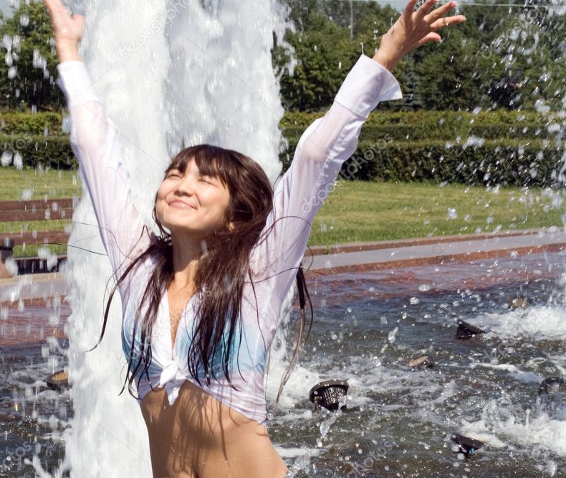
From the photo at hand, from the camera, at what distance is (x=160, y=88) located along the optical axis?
535 cm

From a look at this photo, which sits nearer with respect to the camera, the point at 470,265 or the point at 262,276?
the point at 262,276

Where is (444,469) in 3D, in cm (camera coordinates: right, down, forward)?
(79, 113, 467)

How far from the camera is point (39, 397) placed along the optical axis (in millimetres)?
5892

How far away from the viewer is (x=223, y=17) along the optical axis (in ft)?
27.8

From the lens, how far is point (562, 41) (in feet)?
95.5

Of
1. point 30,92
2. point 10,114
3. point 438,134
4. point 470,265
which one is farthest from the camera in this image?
point 30,92

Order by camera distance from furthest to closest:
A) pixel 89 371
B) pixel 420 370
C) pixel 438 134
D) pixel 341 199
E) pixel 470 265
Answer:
pixel 438 134 > pixel 341 199 > pixel 470 265 > pixel 420 370 > pixel 89 371

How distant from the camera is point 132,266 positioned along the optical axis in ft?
7.18

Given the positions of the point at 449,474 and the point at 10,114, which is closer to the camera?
the point at 449,474

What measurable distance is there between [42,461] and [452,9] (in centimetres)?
362

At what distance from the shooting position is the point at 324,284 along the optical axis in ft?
31.9

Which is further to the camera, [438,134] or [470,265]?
[438,134]

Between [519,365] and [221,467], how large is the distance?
509cm

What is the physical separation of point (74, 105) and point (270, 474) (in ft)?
3.14

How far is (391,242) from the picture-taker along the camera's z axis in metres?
12.2

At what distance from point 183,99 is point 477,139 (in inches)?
691

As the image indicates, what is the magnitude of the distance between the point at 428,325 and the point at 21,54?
31.6 metres

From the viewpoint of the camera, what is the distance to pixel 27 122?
31390mm

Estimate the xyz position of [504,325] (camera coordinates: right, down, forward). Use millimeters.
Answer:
(1899, 746, 8125)

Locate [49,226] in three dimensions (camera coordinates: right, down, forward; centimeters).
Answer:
(-331, -18, 1356)

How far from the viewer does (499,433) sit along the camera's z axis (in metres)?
5.24

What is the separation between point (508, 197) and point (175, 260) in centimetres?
1896
